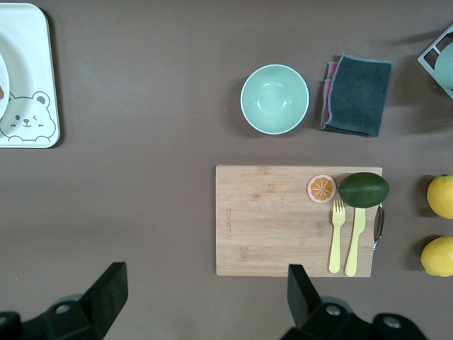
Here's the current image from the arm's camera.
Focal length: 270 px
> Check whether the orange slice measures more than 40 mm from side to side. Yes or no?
Yes.
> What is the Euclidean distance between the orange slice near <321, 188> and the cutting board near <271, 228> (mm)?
130
